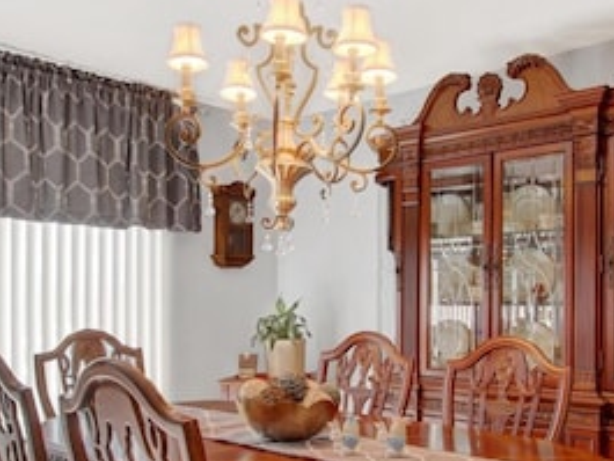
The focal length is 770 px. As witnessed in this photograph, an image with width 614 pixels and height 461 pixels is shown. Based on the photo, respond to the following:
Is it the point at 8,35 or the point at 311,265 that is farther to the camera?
the point at 311,265

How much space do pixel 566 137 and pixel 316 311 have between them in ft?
6.96

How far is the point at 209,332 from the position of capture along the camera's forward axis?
481 cm

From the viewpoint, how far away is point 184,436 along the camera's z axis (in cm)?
140

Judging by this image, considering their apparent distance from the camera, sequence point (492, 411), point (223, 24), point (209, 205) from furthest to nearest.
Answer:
point (209, 205), point (223, 24), point (492, 411)

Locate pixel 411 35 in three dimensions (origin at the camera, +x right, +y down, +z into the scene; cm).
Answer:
(49, -90, 368)

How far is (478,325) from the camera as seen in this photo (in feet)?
12.1

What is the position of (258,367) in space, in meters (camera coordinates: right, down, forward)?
(-0.31, 0.89, 4.91)

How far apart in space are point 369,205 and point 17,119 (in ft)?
6.65

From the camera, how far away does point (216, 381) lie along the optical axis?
4795mm

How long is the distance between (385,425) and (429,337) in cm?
131

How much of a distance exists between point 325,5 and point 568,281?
1578 millimetres

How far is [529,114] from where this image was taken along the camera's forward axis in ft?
11.6

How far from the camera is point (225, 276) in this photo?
194 inches

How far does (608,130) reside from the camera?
329cm

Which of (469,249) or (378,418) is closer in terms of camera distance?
(378,418)

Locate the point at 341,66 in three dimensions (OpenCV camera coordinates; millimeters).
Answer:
(107, -485, 2358)

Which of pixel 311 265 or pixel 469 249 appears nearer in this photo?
pixel 469 249

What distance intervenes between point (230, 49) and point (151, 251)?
4.40ft

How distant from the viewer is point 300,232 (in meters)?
5.13

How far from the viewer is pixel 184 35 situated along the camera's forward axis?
91.7 inches

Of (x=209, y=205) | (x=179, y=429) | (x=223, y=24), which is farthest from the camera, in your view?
(x=209, y=205)

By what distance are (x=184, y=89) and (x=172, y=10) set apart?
1.18 meters
